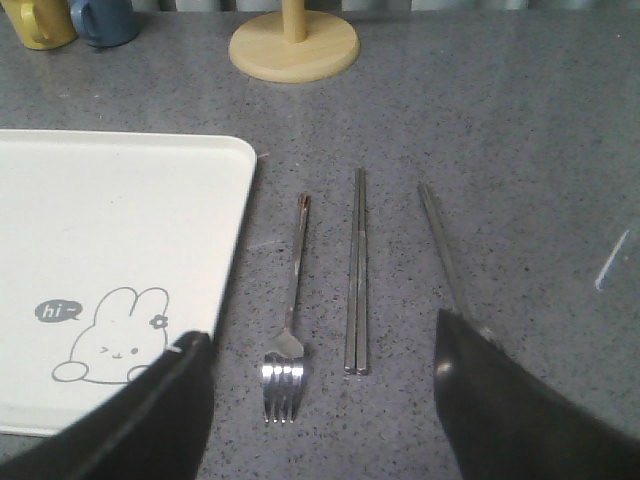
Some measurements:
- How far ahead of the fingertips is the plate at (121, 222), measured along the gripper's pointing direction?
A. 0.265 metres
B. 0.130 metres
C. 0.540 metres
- A. 0.265 metres
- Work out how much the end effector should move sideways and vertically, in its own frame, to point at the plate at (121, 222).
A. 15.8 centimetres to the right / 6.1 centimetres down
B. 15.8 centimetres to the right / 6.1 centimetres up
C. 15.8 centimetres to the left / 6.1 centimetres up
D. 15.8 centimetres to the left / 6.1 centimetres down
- D. 15.8 centimetres to the left / 6.1 centimetres down
